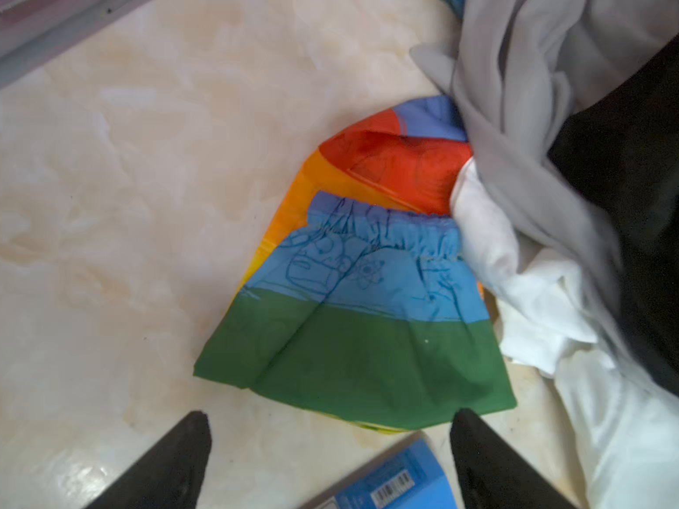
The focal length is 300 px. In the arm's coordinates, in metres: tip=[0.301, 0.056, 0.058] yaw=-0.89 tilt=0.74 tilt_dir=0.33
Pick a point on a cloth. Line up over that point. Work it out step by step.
Cloth: at (358, 355)
Going straight down, the gripper lands at: (299, 400)
Gap right in the image: about 0.029 m
Gap up in the image: about 0.018 m
Image right, in the arm's axes = (cos(yaw), sin(yaw)) = (cos(-0.89), sin(-0.89)) = (0.629, -0.777)
Image up, in the arm's axes = (-sin(yaw), cos(yaw)) = (0.777, 0.629)
Move = gap right * image right + gap up * image up = 0.029 * (0.629, -0.777) + 0.018 * (0.777, 0.629) = (0.032, -0.011) m
New position = tip + move = (0.301, 0.056) + (0.032, -0.011) = (0.333, 0.045) m
Distance to move = sqrt(0.032^2 + (-0.011)^2) = 0.034 m
Lined up already (within 0.02 m)? 0.034 >= 0.02, so no
